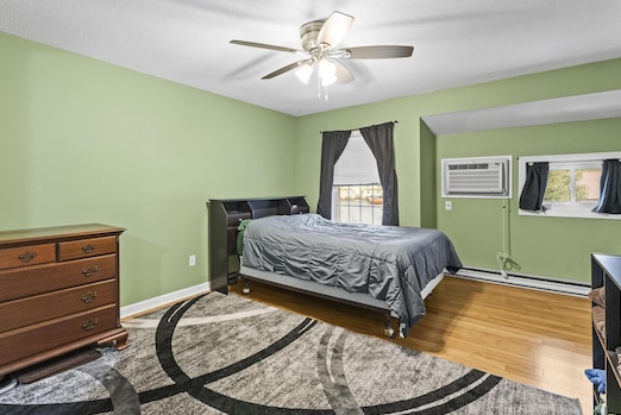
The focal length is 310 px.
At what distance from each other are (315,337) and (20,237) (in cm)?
230

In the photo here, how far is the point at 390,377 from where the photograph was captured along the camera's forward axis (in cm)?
216

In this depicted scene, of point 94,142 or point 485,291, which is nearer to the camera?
point 94,142

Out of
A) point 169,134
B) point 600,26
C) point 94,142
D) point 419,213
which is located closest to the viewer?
point 600,26

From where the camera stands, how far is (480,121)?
159 inches

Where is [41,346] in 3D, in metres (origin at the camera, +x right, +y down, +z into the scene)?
(-1.83, 0.94, 2.03)

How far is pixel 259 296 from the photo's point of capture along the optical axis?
372 centimetres

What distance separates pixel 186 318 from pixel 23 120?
7.31 ft

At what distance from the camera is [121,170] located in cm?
302

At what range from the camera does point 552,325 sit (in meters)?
3.01

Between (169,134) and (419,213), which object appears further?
(419,213)

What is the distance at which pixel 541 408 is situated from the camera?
189 centimetres

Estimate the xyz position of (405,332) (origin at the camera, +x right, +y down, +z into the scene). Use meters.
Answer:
(0.76, 1.01, 2.57)

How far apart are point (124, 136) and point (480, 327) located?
394cm

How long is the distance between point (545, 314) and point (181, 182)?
4166 mm

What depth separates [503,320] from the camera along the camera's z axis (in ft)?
10.2

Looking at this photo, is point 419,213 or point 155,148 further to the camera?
point 419,213

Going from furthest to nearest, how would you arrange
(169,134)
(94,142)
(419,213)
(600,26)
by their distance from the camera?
(419,213) → (169,134) → (94,142) → (600,26)

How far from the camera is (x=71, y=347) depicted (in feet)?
7.06

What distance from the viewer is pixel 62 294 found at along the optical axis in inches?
83.3

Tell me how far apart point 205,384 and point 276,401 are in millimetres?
502

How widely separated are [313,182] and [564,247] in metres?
3.43

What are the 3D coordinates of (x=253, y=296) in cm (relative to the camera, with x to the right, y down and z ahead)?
(-70, 107, 372)
